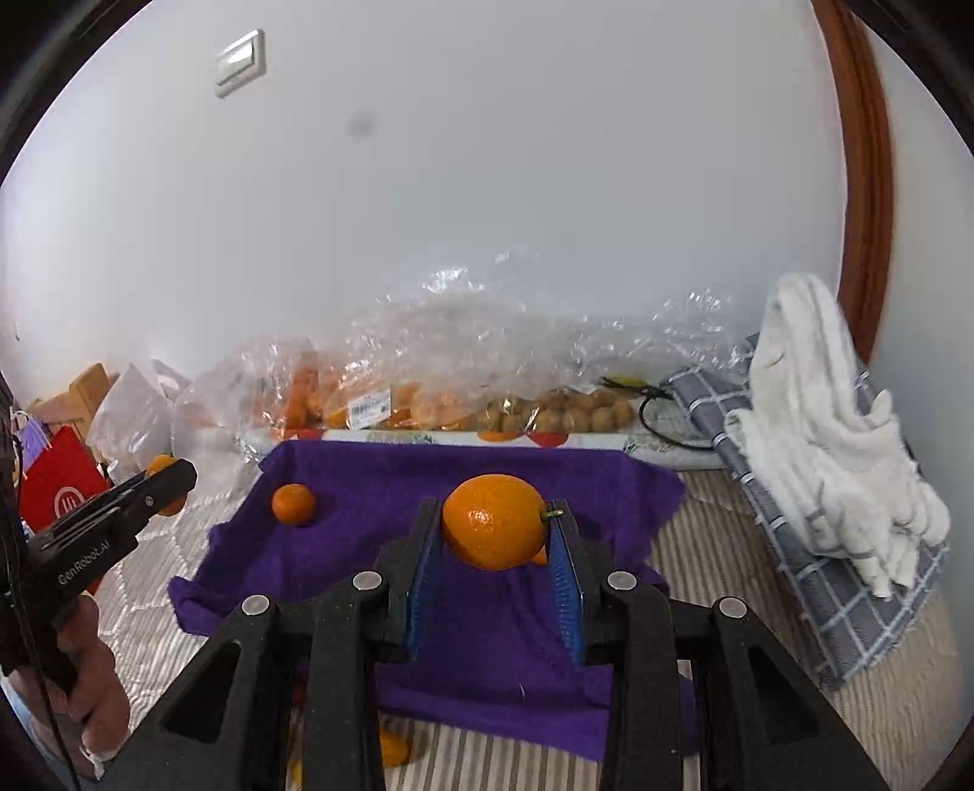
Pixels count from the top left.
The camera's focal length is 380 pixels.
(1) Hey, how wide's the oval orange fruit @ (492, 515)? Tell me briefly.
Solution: 1.2 inches or so.
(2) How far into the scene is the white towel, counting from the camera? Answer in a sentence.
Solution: I'd estimate 8.3 inches.
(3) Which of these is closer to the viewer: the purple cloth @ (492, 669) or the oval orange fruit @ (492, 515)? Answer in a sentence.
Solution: The oval orange fruit is in front.
